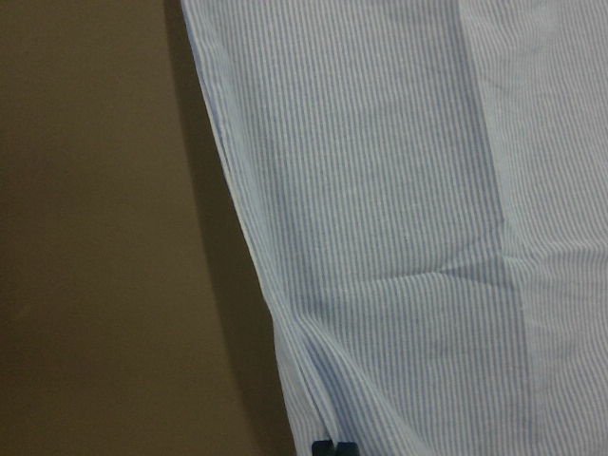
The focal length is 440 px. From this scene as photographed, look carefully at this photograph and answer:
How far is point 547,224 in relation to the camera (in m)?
0.211

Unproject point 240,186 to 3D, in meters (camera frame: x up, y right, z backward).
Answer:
(0.019, -0.028, -0.195)

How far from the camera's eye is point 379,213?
20.2cm

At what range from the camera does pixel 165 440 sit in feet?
0.576

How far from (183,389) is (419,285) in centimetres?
11.0

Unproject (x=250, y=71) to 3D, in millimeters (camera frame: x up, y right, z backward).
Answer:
(73, -25, -203)

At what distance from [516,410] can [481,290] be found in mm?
55

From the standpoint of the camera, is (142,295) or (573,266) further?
(573,266)

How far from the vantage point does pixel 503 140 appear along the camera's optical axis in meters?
0.213

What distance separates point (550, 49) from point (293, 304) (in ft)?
0.599

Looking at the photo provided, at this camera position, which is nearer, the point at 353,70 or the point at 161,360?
the point at 161,360

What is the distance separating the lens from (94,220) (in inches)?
7.25

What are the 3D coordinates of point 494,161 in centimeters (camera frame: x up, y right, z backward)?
(3.3, 9.0, -21.0)

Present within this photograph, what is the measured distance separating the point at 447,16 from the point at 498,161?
75mm

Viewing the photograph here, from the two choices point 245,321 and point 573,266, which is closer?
point 245,321

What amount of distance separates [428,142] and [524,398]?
4.89 inches

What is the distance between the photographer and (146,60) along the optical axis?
198mm

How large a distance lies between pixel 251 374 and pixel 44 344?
0.083 m

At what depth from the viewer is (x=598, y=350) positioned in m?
0.206

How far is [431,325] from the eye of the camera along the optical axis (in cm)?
19.6

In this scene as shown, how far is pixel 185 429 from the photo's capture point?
0.177 m
